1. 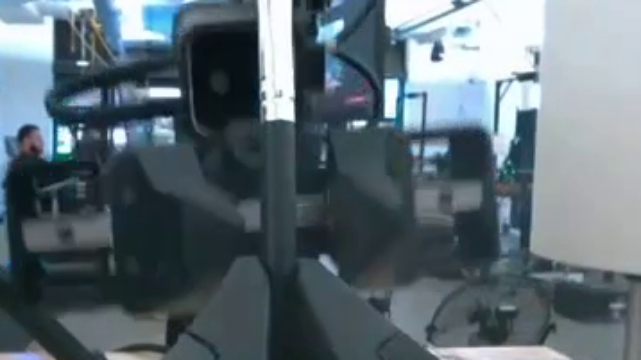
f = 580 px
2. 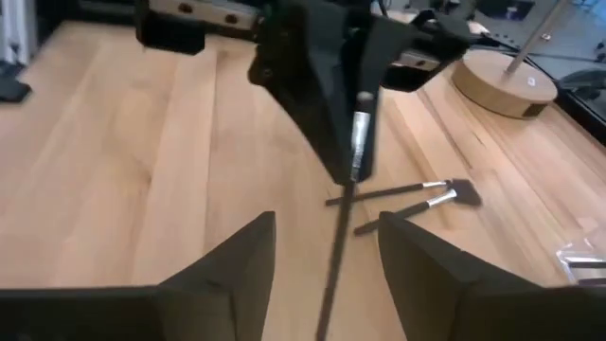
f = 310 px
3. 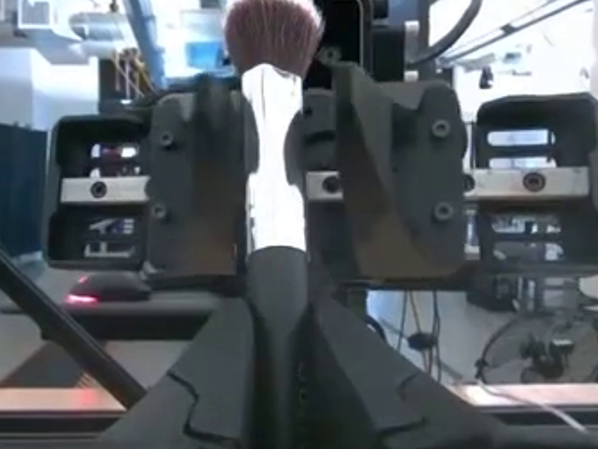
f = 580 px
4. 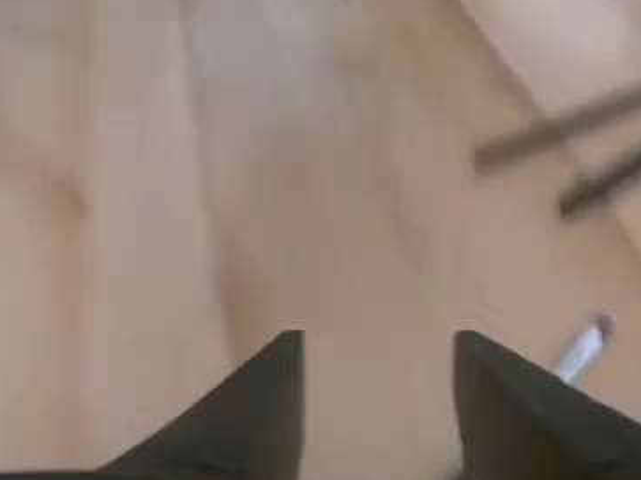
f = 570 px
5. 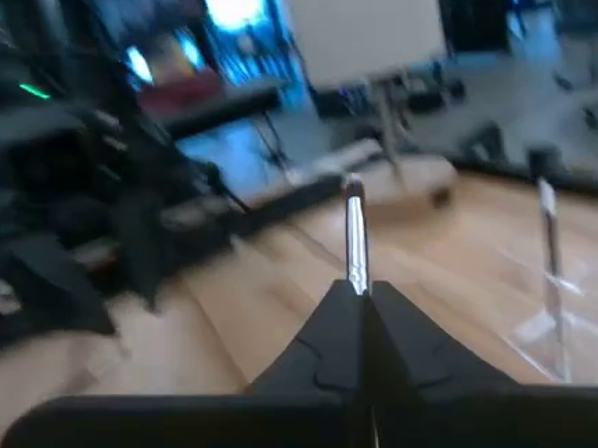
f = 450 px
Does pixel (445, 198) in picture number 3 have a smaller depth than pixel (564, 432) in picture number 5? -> no
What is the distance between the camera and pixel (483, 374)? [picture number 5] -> 63 mm
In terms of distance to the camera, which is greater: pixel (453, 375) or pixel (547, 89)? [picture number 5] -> pixel (547, 89)
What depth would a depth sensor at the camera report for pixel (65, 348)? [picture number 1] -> 459 mm
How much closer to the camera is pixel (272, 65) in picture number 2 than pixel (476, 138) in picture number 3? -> 46 mm
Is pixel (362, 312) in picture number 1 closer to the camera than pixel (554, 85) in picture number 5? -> yes
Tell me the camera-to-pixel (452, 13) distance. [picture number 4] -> 280 mm
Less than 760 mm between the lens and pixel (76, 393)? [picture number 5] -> yes
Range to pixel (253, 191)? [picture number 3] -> 111 mm
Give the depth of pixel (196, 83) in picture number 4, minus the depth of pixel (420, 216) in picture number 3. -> 96 mm
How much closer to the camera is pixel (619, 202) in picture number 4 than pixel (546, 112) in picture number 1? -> 291 mm
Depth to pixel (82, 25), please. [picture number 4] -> 310 mm
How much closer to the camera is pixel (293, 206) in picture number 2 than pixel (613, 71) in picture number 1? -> 180 mm
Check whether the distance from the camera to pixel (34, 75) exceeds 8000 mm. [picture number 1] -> no
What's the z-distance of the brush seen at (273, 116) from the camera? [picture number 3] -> 117 mm
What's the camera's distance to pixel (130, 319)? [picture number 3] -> 811 mm
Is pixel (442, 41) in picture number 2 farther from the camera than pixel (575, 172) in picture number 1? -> no
